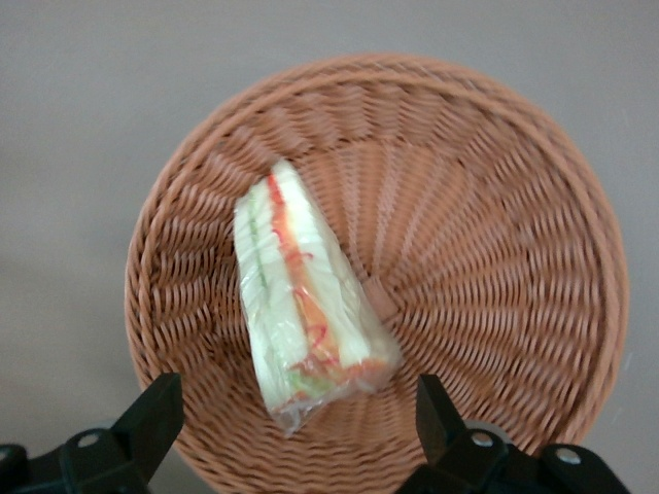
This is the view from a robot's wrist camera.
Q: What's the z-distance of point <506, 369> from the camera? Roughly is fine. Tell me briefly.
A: Point <506, 369> has a depth from the camera of 27 centimeters.
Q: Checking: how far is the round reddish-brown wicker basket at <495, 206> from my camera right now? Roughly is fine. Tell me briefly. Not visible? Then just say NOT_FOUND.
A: The camera is separated from the round reddish-brown wicker basket at <495, 206> by 26 centimeters.
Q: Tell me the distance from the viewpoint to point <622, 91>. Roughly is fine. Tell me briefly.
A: Point <622, 91> sits 26 centimeters from the camera.
